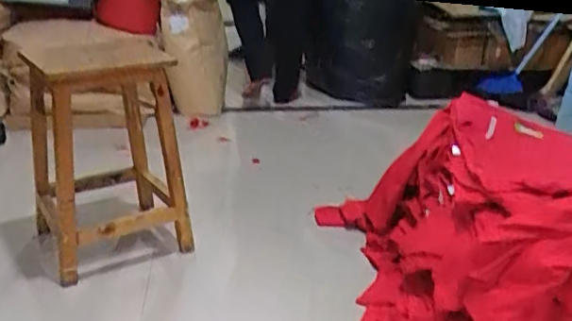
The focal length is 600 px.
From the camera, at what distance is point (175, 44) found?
2.349 meters

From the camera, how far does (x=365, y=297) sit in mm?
1394

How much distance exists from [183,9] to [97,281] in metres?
1.210

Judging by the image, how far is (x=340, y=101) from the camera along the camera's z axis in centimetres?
244.4

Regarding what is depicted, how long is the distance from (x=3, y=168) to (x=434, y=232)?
155.2 centimetres

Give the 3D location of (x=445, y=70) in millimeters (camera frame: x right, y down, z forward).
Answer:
(619, -351, 2352)

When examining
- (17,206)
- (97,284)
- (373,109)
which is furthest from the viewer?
(373,109)

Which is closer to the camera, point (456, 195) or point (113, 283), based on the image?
point (456, 195)

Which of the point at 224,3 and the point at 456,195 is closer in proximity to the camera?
the point at 456,195

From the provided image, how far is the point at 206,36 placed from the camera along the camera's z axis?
235.8 cm

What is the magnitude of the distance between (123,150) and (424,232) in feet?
3.531

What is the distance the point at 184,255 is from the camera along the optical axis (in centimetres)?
155.5

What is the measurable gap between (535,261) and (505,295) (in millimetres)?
81

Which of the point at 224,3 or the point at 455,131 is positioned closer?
the point at 455,131

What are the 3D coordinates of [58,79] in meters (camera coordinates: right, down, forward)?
(-0.494, -0.175, 1.308)

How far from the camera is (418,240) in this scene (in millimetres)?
1399

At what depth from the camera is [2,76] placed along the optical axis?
7.229 feet

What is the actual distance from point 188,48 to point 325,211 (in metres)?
0.995

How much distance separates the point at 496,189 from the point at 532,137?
298mm

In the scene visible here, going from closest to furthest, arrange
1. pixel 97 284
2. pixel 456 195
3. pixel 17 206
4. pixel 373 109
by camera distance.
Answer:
1. pixel 456 195
2. pixel 97 284
3. pixel 17 206
4. pixel 373 109

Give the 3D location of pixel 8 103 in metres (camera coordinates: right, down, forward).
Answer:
(-1.011, -0.208, 2.205)

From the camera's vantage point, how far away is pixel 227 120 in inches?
90.15

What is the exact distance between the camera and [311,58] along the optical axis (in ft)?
8.745
